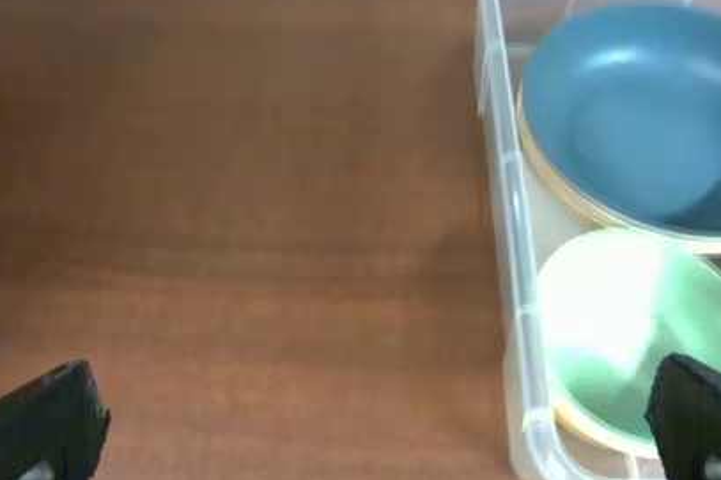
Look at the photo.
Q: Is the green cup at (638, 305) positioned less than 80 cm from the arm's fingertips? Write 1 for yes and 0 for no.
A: 1
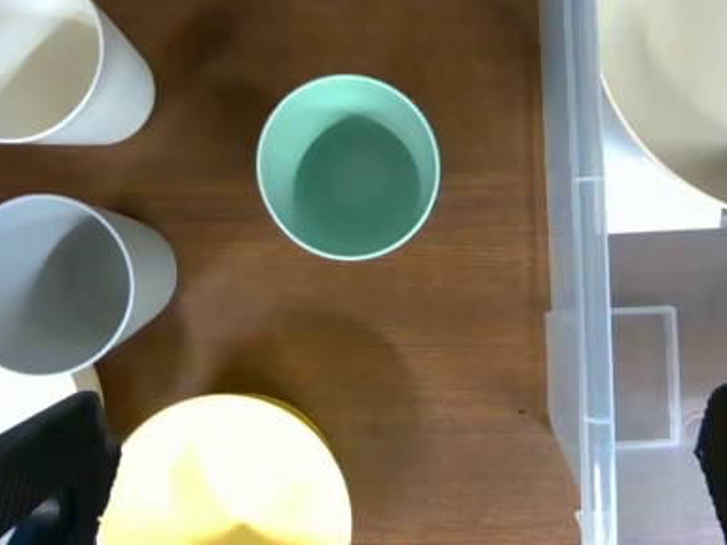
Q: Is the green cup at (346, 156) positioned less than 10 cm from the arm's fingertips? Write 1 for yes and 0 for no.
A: 0
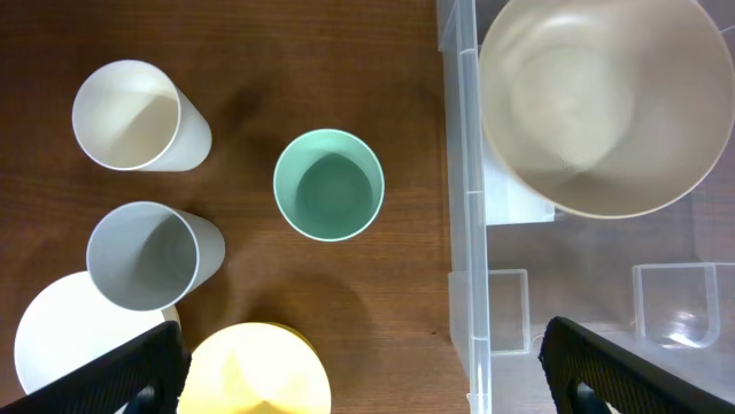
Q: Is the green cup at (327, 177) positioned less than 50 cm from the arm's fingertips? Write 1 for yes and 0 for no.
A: 1
